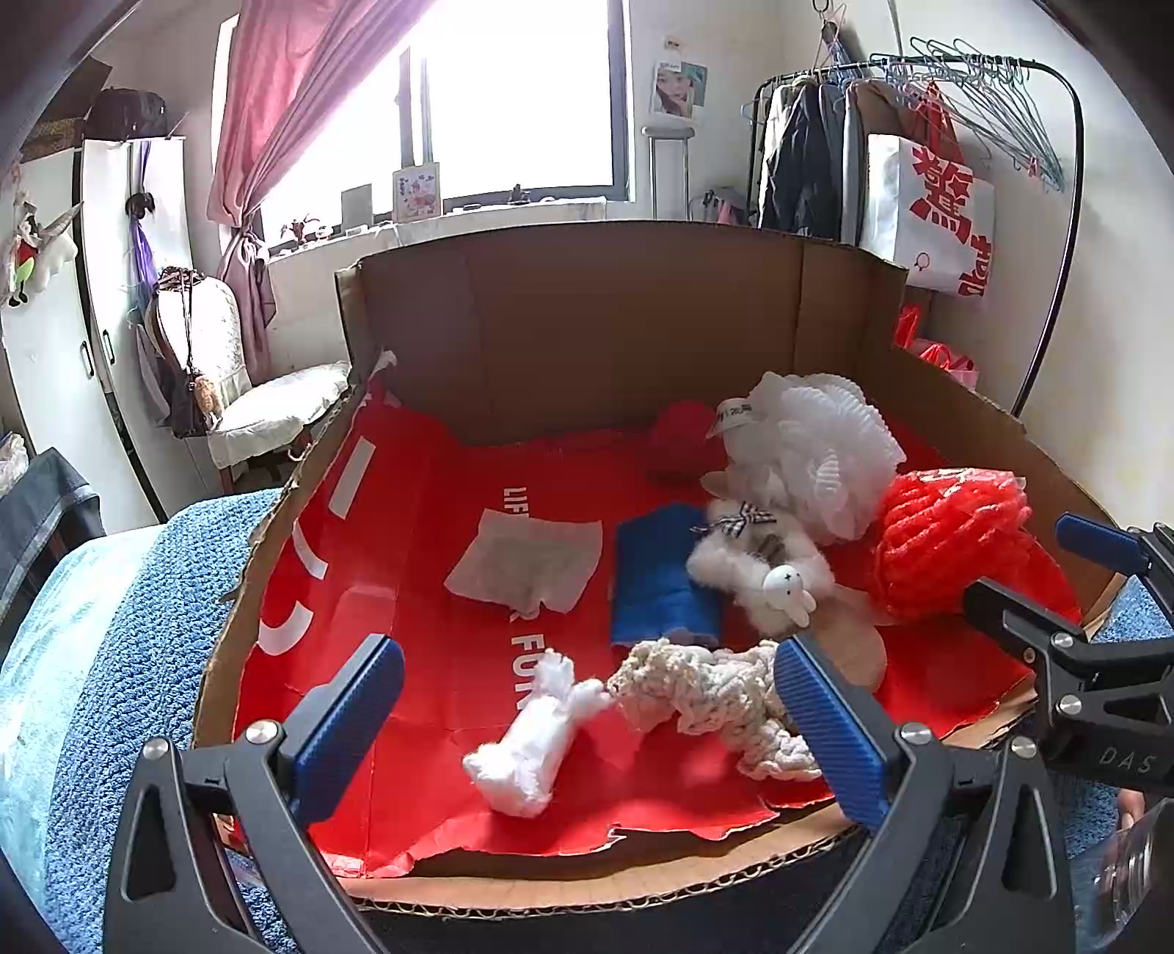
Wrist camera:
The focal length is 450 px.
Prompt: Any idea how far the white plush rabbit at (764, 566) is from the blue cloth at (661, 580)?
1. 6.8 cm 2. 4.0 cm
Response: 2

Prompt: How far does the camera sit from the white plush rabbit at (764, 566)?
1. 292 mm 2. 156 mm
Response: 2

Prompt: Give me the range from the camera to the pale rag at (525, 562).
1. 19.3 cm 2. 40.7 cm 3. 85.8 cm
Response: 1

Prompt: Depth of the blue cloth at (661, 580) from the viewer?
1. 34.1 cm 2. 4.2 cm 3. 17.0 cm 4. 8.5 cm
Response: 3

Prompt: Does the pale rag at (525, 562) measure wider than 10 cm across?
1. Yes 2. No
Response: 2

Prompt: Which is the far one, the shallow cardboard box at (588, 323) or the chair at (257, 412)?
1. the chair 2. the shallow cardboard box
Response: 1

